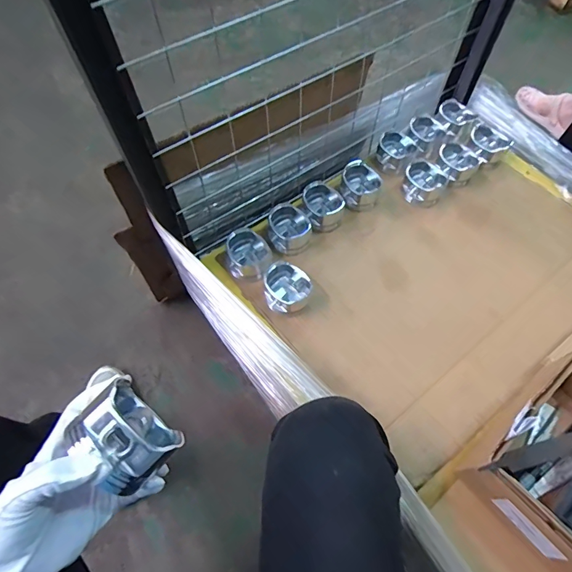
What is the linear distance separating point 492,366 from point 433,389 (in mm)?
96

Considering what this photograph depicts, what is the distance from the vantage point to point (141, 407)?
1.155 ft

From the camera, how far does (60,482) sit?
266 millimetres

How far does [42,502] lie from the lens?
0.274 m

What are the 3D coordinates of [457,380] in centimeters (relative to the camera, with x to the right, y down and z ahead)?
(25.0, 13.8, 58.4)

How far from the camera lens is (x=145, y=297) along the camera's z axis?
3.081 feet

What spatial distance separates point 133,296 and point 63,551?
2.235 feet

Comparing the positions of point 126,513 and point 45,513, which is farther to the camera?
point 126,513

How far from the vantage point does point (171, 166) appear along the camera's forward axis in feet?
1.770

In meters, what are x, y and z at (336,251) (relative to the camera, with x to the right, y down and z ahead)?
(0.089, -0.062, 0.709)

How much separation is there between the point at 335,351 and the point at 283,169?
0.323 metres

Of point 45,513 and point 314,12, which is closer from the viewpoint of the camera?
point 45,513

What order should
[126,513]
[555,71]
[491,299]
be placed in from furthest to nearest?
[555,71]
[126,513]
[491,299]

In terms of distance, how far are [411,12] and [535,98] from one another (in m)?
0.862

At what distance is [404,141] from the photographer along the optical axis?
0.778 m

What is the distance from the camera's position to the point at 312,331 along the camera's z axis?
0.644 metres

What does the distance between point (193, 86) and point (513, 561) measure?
69.3 cm

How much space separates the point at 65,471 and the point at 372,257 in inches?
21.86

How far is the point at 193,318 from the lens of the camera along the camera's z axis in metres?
0.966

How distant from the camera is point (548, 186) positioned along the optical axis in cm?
77.0

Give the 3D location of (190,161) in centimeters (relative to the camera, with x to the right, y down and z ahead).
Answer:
(-13.2, -17.2, 55.6)

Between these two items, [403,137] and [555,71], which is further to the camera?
[555,71]

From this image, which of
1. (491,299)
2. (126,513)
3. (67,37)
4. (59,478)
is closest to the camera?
(59,478)
